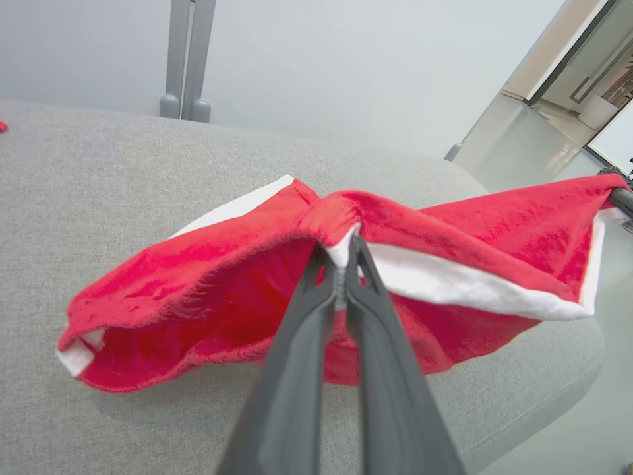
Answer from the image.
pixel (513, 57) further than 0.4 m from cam Yep.
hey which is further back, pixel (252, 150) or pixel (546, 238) pixel (252, 150)
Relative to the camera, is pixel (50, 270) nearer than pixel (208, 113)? Yep.
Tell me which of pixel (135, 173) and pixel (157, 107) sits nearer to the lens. pixel (135, 173)
